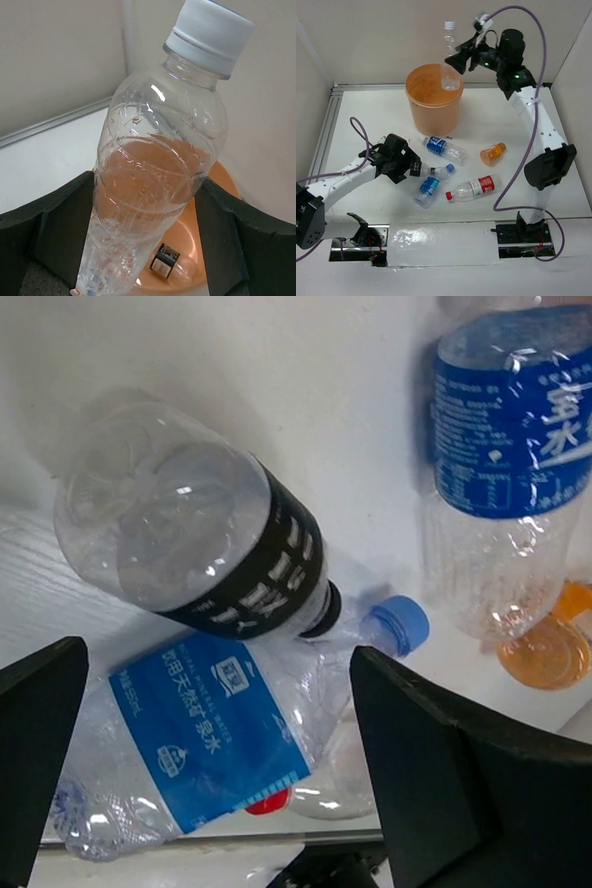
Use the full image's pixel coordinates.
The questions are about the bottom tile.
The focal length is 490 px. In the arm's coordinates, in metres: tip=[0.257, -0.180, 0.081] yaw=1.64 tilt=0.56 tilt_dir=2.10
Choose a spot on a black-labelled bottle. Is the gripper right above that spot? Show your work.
Black-labelled bottle: at (198, 536)
Going straight down, the gripper lands at: (197, 625)
Error right in the picture ≈ 0.000 m
Error up in the picture ≈ 0.035 m
Picture right, in the arm's axes = (cos(yaw), sin(yaw)) = (cos(1.64), sin(1.64)) = (-0.069, 0.998)
Picture up, in the arm's axes = (-sin(yaw), cos(yaw)) = (-0.998, -0.069)
Move = error right × picture right + error up × picture up = 0.000 × (-0.069, 0.998) + 0.035 × (-0.998, -0.069) = (-0.035, -0.002) m
Goal = tip + move = (0.257, -0.180) + (-0.035, -0.002) = (0.222, -0.182) m
Length of the move = √((-0.035)² + (-0.002)²) = 0.035 m
Lined up (within 0.02 m)? 0.035 ≥ 0.02, so no
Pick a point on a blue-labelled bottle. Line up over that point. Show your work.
Blue-labelled bottle: at (212, 735)
Going straight down, the gripper lands at: (197, 625)
Error right in the picture ≈ 0.007 m
Error up in the picture ≈ -0.072 m
Picture right, in the arm's axes = (cos(yaw), sin(yaw)) = (cos(1.64), sin(1.64)) = (-0.069, 0.998)
Picture up, in the arm's axes = (-sin(yaw), cos(yaw)) = (-0.998, -0.069)
Move = error right × picture right + error up × picture up = 0.007 × (-0.069, 0.998) + (-0.072) × (-0.998, -0.069) = (0.071, 0.012) m
Goal = tip + move = (0.257, -0.180) + (0.071, 0.012) = (0.328, -0.168) m
Length of the move = √(0.071² + 0.012²) = 0.072 m
Lined up before the move (within 0.02 m)? 0.072 ≥ 0.02, so no
